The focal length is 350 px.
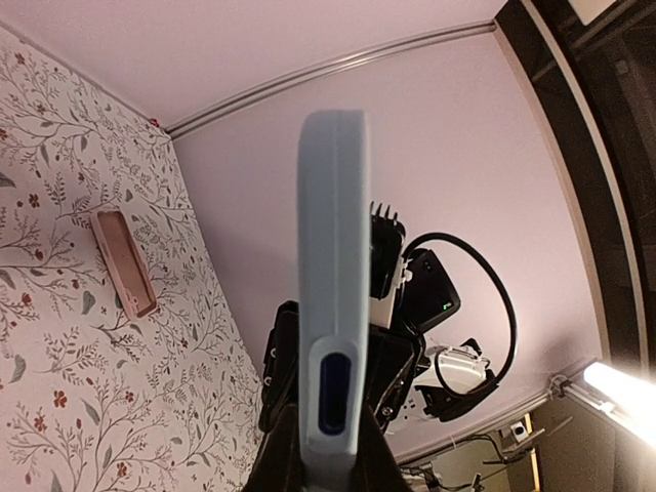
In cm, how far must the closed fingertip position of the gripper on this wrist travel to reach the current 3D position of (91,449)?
28.8

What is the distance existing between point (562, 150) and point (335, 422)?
2849mm

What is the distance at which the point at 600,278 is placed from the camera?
2.147m

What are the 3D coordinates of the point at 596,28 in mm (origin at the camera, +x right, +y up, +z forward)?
(1581, 1243, 1347)

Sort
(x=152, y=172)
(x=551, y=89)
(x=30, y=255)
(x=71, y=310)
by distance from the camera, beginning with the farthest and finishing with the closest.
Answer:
(x=551, y=89)
(x=152, y=172)
(x=71, y=310)
(x=30, y=255)

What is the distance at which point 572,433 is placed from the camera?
2.715 meters

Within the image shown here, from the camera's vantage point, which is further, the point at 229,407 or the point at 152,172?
the point at 152,172

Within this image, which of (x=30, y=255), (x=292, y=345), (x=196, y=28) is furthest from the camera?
(x=196, y=28)

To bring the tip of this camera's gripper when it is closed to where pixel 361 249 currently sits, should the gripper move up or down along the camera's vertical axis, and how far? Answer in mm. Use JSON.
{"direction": "up", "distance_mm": 50}

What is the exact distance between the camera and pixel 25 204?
25.9 centimetres

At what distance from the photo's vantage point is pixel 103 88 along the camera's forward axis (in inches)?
19.54

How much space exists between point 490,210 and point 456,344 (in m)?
0.349

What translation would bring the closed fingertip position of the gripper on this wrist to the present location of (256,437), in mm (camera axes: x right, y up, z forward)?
(-133, -327, 501)

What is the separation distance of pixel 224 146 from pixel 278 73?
22.2 cm

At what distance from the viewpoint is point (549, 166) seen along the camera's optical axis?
80.7 cm

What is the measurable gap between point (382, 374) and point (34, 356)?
284 mm

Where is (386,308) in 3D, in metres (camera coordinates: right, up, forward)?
(0.041, -0.044, 0.227)

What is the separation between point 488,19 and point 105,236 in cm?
105.8

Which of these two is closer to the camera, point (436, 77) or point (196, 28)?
point (196, 28)

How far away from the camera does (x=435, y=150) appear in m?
0.816

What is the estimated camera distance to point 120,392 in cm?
31.0

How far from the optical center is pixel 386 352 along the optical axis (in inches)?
7.70

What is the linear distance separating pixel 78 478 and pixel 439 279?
0.358 meters

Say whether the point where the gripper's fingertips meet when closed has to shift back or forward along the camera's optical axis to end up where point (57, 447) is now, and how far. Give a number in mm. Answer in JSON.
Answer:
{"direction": "forward", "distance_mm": 102}

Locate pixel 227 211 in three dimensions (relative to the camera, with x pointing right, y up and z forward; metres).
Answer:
(-0.237, 0.071, 0.819)

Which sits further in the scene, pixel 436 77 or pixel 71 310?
pixel 436 77

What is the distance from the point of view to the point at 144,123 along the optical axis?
2.070 feet
